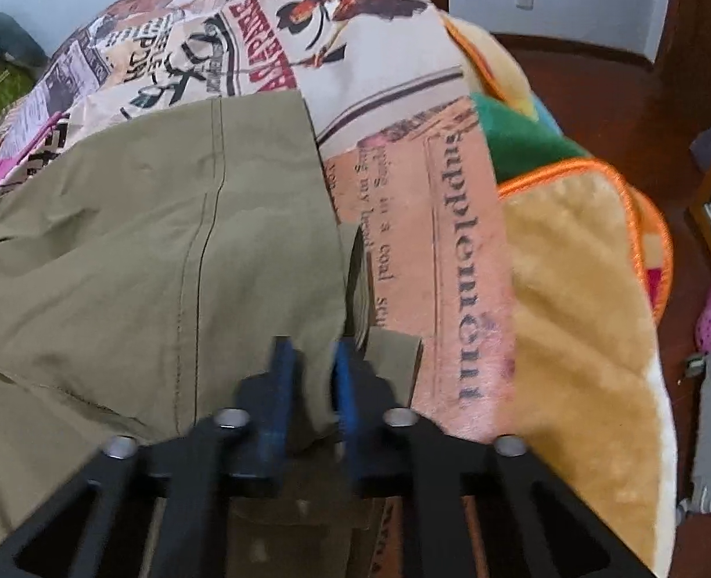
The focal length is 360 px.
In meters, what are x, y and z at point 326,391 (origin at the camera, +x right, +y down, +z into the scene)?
(-0.009, 0.033, 0.112)

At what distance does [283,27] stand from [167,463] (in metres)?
0.370

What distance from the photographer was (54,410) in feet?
0.355

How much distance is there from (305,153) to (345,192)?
33 millimetres

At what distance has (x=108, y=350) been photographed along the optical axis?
0.380 ft

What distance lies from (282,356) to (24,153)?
378 millimetres

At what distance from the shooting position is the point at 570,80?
3.615 feet

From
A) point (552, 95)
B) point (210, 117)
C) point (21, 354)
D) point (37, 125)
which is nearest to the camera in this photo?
point (21, 354)

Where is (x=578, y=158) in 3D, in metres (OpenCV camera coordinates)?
(0.127, -0.068, 0.162)

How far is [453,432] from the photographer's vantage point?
127 mm

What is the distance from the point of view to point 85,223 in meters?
0.186

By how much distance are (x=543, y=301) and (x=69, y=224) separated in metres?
0.282

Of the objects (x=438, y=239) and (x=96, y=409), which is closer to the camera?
(x=96, y=409)

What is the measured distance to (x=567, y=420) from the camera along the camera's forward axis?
0.405ft

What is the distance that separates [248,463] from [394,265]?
12.0cm

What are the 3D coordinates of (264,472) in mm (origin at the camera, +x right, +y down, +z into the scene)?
(-17, 37, 64)

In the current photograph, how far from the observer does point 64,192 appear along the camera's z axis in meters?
0.192

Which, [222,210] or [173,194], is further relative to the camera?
[173,194]

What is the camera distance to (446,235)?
0.166m

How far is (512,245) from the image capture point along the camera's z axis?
0.506 feet

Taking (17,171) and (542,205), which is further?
(17,171)

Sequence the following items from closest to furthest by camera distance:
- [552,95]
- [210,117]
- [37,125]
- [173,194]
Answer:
[173,194] < [210,117] < [37,125] < [552,95]

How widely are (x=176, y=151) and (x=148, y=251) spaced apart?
100 mm
